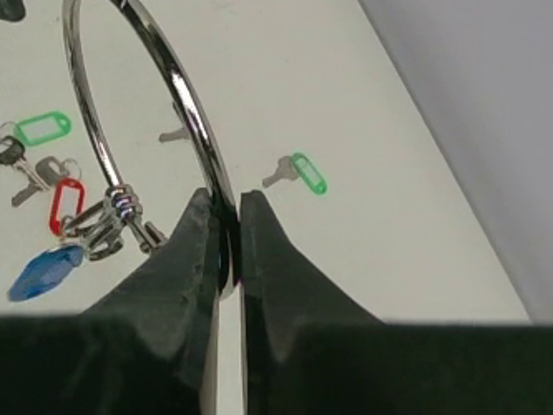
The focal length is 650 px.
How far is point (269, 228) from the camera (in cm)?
11.5
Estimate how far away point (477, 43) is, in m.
0.76
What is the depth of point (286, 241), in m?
0.11
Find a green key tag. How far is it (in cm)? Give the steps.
Pixel: (53, 125)
Edges: (16, 137), (68, 119)
Apparent size = sqrt((68 - 16)^2 + (137 - 119)^2) = 55 px
True size: about 4.4 cm
Depth = focal length * true size / apparent size = 650 * 4.4 / 55 = 52.0 cm
